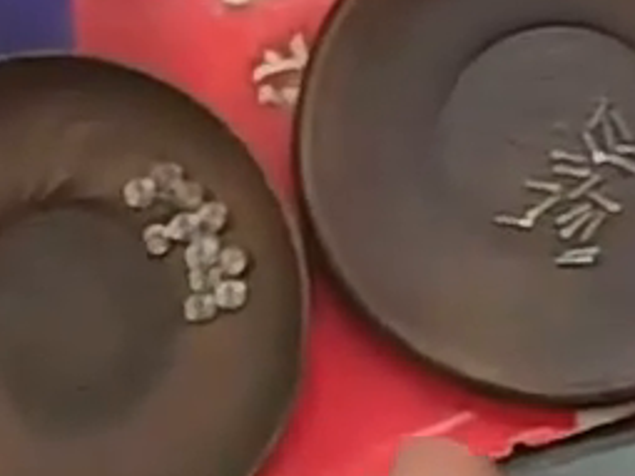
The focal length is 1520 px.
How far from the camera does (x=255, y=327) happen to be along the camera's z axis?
13.62 inches

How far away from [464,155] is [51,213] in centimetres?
9.7

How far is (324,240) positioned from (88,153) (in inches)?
2.40

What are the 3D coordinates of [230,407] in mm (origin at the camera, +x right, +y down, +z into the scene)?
(-20, 38, 345)

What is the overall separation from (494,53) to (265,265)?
7.1cm

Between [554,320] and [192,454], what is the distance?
86 millimetres

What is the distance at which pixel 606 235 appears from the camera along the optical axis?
34.0cm

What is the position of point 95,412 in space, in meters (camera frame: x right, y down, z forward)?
(-0.051, 0.040, 0.349)

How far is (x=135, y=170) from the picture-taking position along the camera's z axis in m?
0.354

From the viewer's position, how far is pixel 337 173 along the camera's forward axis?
34.1cm

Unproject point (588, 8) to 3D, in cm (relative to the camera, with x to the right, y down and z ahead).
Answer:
(6.1, -5.2, 34.1)

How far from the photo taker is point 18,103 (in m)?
0.358

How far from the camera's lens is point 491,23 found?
343 mm

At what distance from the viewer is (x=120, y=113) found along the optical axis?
0.357 metres

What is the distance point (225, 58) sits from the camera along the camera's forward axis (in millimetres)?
357

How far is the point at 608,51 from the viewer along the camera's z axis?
1.123ft

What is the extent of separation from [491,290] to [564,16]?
6.4 cm
